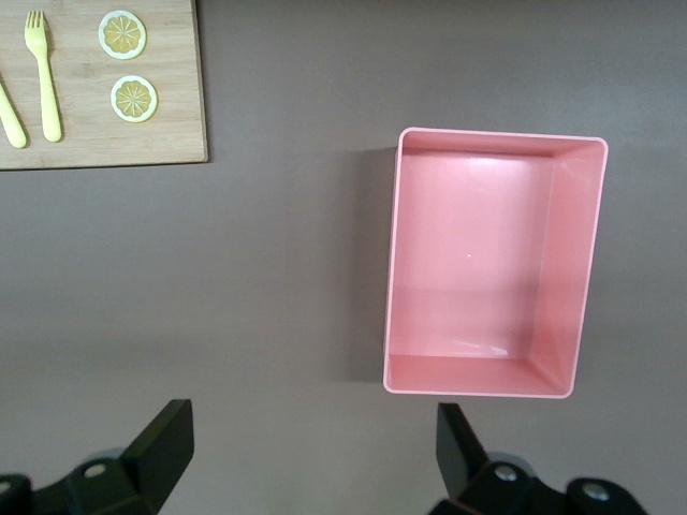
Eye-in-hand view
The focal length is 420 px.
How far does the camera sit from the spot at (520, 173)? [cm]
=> Roughly 57.0 centimeters.
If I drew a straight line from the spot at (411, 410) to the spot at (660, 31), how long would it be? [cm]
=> roughly 62.0 centimeters
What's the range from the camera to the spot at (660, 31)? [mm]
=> Depth: 541 millimeters.
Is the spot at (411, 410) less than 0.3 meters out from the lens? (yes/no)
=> No
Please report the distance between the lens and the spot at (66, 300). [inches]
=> About 23.5 inches from the camera.
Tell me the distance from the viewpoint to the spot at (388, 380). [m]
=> The camera is 0.519 meters from the spot at (388, 380).
